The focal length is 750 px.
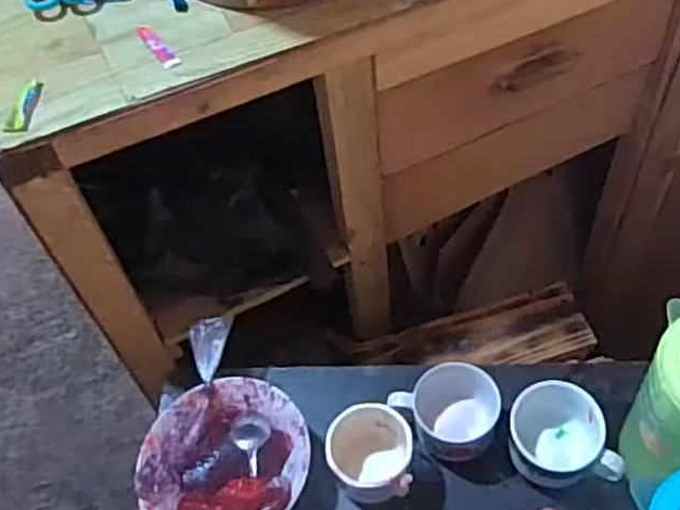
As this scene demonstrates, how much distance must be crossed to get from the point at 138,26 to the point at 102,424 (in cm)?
115.2

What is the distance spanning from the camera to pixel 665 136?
1024 mm

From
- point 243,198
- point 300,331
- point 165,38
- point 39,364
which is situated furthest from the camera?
point 39,364

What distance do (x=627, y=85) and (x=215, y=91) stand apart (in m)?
0.62

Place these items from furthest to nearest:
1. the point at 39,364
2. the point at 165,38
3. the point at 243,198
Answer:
1. the point at 39,364
2. the point at 243,198
3. the point at 165,38

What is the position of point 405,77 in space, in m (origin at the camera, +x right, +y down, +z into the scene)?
(0.069, -0.182, 0.757)

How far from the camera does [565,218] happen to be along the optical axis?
51.51 inches

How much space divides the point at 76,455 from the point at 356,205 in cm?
104.4

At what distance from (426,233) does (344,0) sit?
0.50m

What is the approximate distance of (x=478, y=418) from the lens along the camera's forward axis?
74.1cm

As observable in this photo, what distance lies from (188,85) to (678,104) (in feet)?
2.23

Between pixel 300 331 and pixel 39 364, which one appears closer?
pixel 300 331

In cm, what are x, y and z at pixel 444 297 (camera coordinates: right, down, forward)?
(16.1, 6.3, 111.6)

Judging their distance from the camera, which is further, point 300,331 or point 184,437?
point 300,331

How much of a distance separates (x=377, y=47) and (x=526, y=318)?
1.446ft

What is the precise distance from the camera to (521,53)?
2.683ft

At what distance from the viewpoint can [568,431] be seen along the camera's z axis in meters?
0.74

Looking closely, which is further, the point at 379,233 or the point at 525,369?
the point at 379,233

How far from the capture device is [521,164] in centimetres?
104.5

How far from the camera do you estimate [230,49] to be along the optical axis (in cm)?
67.0

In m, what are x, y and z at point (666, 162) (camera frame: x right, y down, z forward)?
(0.484, -0.137, 1.053)

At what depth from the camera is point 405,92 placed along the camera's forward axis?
0.78 metres

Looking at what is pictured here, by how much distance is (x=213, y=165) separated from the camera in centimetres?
84.4
